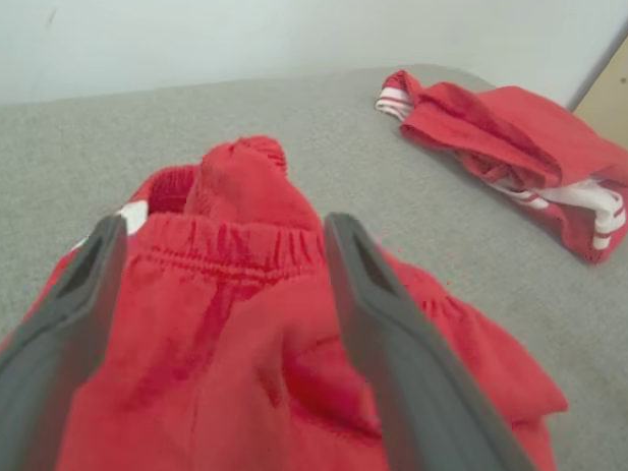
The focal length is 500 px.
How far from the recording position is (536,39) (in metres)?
1.011

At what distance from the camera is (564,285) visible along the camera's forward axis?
14.30 inches

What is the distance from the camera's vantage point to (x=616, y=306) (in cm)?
36.0

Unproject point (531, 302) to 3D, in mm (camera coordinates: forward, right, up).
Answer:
(337, 133, -41)

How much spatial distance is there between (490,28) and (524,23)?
10.4 cm

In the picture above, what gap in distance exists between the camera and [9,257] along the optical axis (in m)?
0.205

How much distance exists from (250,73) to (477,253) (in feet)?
1.237

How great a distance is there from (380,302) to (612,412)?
0.261m

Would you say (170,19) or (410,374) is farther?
(170,19)

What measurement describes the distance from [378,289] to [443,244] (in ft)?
0.871

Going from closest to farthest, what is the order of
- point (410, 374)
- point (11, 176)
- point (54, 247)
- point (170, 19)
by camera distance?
point (410, 374) → point (54, 247) → point (11, 176) → point (170, 19)

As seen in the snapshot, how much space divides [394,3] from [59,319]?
0.721 m

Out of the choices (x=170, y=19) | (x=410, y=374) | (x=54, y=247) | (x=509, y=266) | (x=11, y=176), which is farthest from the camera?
(x=170, y=19)

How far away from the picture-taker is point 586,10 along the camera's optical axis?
1.053 meters

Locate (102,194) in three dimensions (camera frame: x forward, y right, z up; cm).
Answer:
(26.0, -11.7, 2.3)

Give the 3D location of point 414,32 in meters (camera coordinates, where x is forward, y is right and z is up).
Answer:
(0.762, 0.147, 0.303)

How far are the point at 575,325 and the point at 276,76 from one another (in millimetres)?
449

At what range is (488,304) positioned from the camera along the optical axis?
31.7 cm

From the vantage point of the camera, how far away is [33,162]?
264 millimetres

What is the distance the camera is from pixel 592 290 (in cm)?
36.8

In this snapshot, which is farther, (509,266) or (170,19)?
(170,19)

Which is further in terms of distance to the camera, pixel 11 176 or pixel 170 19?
pixel 170 19

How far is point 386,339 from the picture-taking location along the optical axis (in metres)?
0.084
